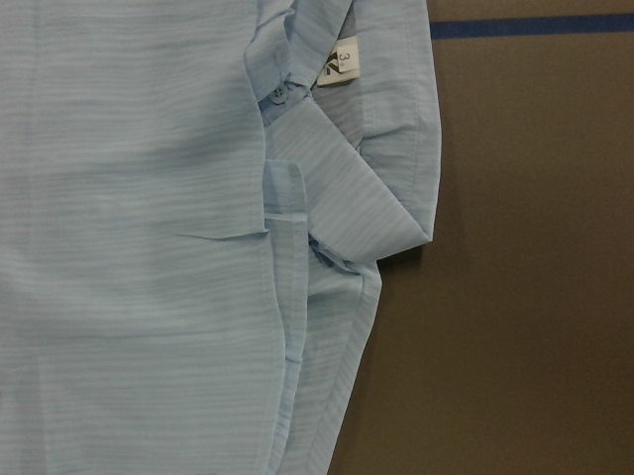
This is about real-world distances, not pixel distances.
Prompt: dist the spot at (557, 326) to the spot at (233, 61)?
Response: 9.1 inches

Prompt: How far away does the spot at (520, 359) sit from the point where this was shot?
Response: 9.5 inches

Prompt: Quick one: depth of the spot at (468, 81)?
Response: 10.0 inches

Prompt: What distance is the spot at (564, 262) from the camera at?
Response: 9.5 inches

